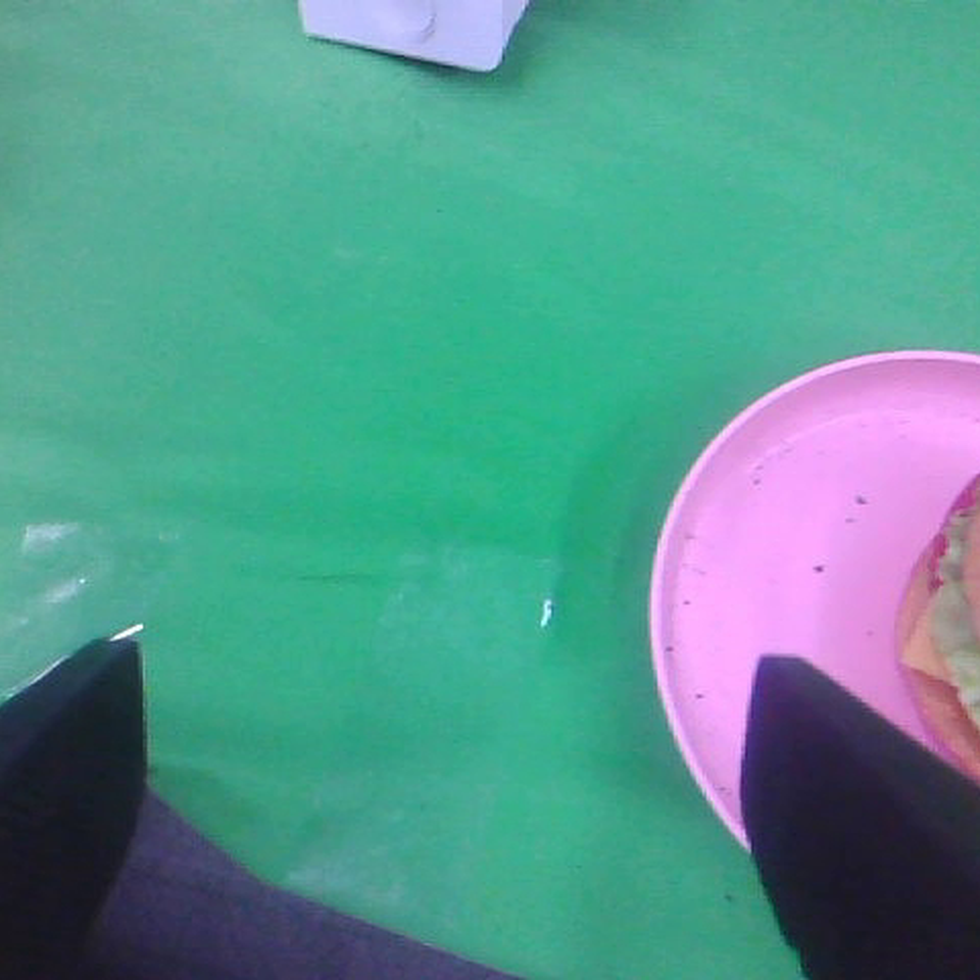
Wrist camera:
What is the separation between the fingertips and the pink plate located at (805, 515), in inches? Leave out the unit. 11.6
